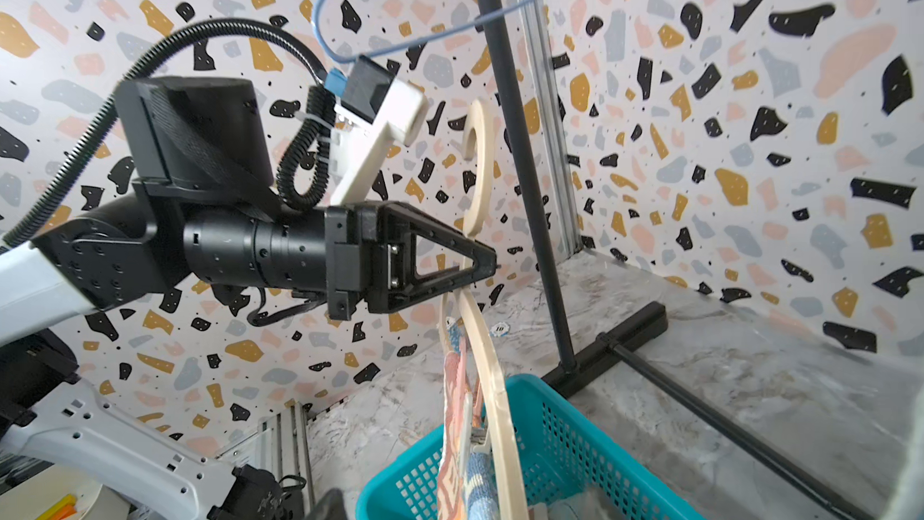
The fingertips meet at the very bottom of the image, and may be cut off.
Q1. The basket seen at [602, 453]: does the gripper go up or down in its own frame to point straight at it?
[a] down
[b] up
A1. a

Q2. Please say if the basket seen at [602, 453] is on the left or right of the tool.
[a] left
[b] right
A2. b

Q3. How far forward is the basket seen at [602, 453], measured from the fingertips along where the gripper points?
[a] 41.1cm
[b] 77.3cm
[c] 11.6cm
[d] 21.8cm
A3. d

